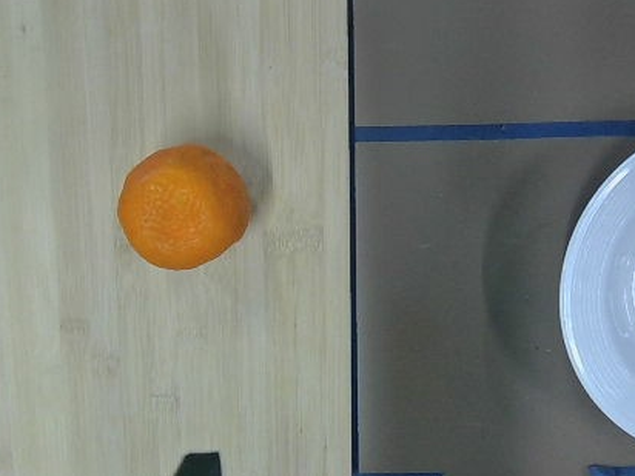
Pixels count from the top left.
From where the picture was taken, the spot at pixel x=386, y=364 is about 48.3 cm away.
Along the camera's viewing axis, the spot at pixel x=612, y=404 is 44.8 cm out.
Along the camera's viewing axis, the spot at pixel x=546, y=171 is 45.8 cm out.
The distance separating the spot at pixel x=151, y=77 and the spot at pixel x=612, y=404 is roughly 36.0 cm.
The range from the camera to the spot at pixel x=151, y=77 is 45.6 cm.
